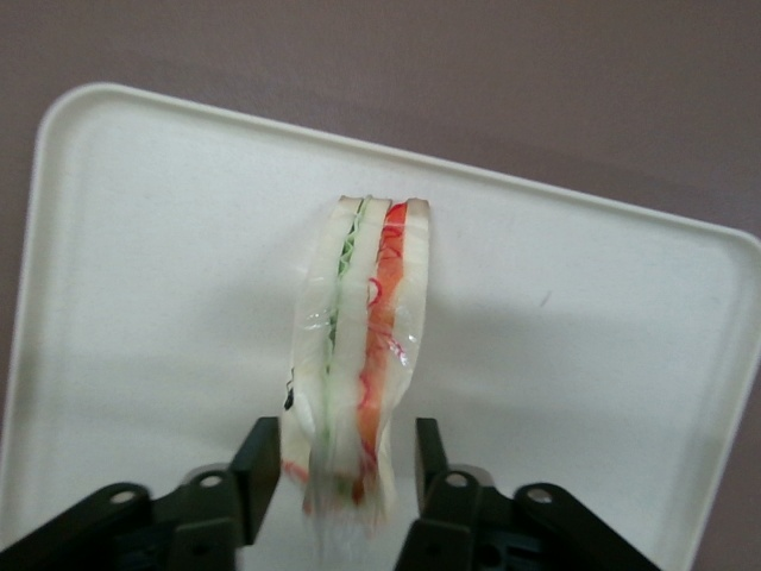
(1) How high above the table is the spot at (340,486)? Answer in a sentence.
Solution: Measured up from the table, the spot at (340,486) is at 8.8 centimeters.
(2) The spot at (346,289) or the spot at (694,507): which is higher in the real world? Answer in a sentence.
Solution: The one that's higher is the spot at (346,289).
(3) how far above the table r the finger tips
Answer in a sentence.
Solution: The tool tip's height over the table is 8.1 centimeters.
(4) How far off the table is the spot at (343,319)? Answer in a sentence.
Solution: The spot at (343,319) is 7.1 centimeters above the table.
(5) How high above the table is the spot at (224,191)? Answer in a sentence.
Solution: The spot at (224,191) is 0.0 centimeters above the table.
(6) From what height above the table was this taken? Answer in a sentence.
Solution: The camera is 23.7 centimeters above the table.
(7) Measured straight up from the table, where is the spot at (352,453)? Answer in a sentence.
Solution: Measured up from the table, the spot at (352,453) is at 8.7 centimeters.
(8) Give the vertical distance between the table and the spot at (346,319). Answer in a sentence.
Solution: The spot at (346,319) is 7.1 centimeters above the table.
